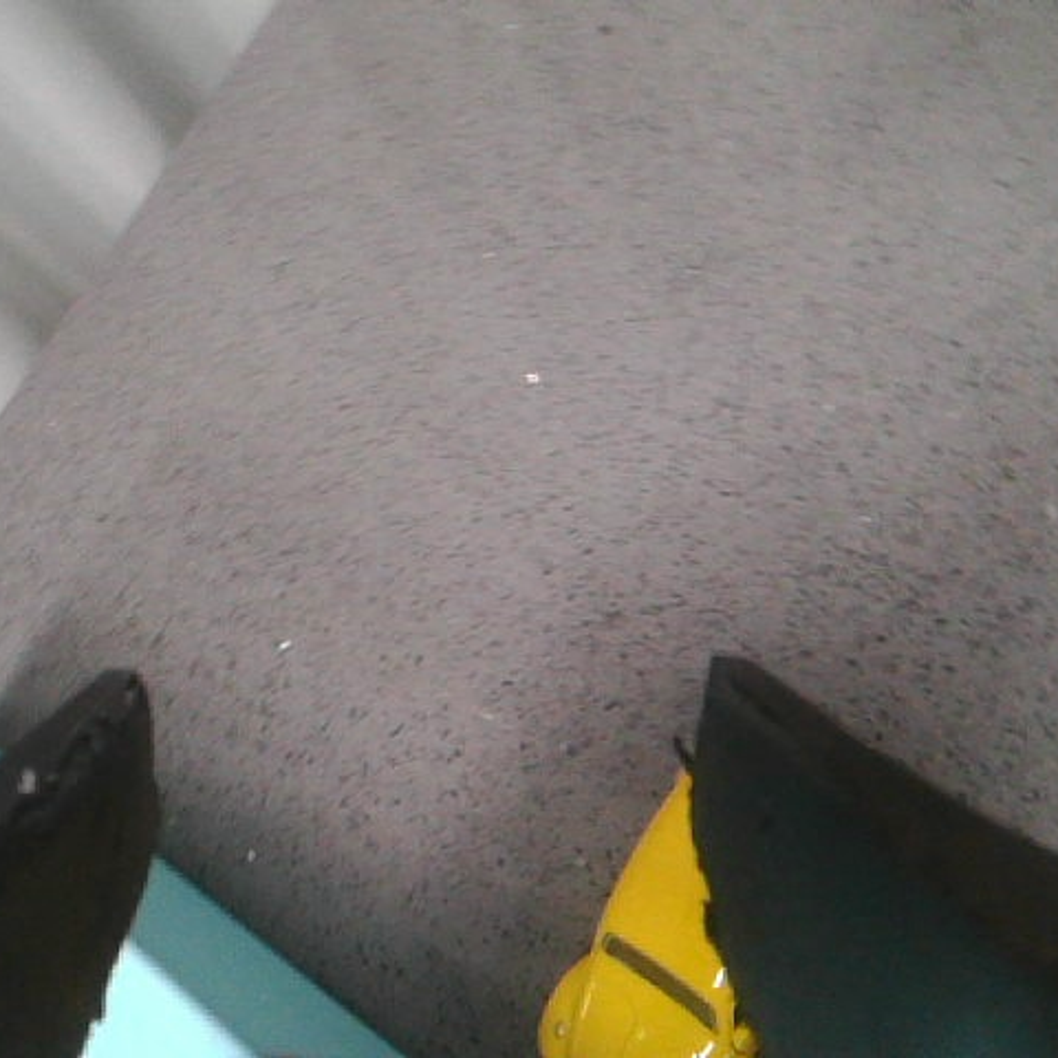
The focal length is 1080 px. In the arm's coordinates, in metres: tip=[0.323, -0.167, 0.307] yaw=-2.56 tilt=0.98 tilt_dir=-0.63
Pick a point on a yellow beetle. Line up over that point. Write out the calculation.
Yellow beetle: pixel (649, 992)
Where the gripper would land: (741, 988)
Error right in the image ≈ -0.014 m
Error up in the image ≈ -0.004 m
Image right, in the arm's axes = (cos(yaw), sin(yaw)) = (cos(-2.56), sin(-2.56)) = (-0.836, -0.549)
Image up, in the arm's axes = (-sin(yaw), cos(yaw)) = (0.549, -0.836)
Move = error right × image right + error up × image up = -0.014 × (-0.836, -0.549) + (-0.004) × (0.549, -0.836) = (0.010, 0.011) m
New position = tip + move = (0.323, -0.167) + (0.010, 0.011) = (0.333, -0.156) m
Length of the move = √(0.010² + 0.011²) = 0.015 m
Lined up to begin with (within 0.02 m)? 0.015 < 0.02, so yes
